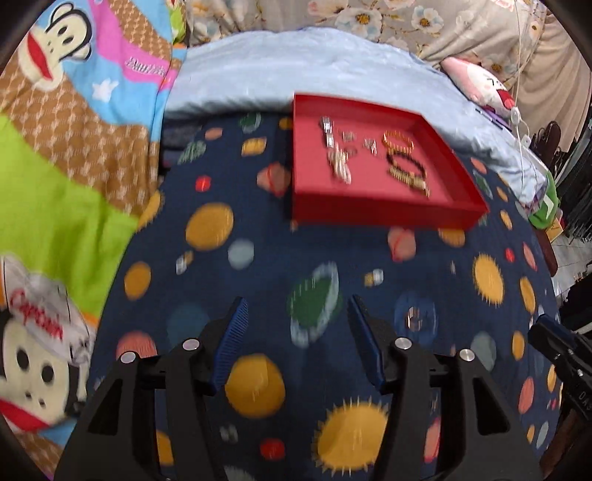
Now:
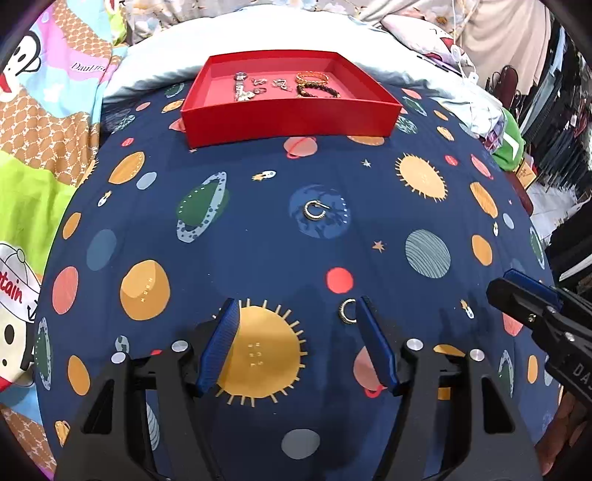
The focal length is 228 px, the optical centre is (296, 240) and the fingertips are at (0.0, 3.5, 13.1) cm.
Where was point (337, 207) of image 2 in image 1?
[429, 316]
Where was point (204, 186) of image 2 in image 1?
[315, 282]
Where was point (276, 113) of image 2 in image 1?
[385, 210]
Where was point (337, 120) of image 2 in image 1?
[433, 219]
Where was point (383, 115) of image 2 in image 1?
[472, 218]
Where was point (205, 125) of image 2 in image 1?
[316, 209]
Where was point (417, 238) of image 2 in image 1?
[478, 341]
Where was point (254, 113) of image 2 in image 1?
[366, 207]
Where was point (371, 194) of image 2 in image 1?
[454, 302]
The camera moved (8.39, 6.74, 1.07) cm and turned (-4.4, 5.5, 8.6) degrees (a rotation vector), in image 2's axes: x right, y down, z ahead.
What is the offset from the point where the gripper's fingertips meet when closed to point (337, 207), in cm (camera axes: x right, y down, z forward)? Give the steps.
In image 1: (429, 316)
Lens distortion: too large to triangulate
Depth by eye ~ 18.8 cm
Right of the camera = (x - centre x) * depth / focal length = (337 - 296) * 18.8 / 228 = 3.4 cm
Down from the camera = (y - centre y) * depth / focal length = (207 - 240) * 18.8 / 228 = -2.7 cm
Offset = (right, down, depth) - fingertips = (3.4, -2.7, 18.8) - (0.0, 3.5, 13.1) = (3.4, -6.2, 5.7) cm
Between the fingers? no
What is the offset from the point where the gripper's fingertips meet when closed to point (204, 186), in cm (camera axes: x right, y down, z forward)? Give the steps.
In image 1: (315, 282)
Lens distortion: too large to triangulate
Depth by eye ~ 19.0 cm
Right of the camera ~ -8.3 cm
Down from the camera ~ -4.9 cm
Offset = (right, down, depth) - fingertips = (-8.3, -4.9, 19.0) - (0.0, 3.5, 13.1) = (-8.3, -8.4, 5.9) cm
Between the fingers? no
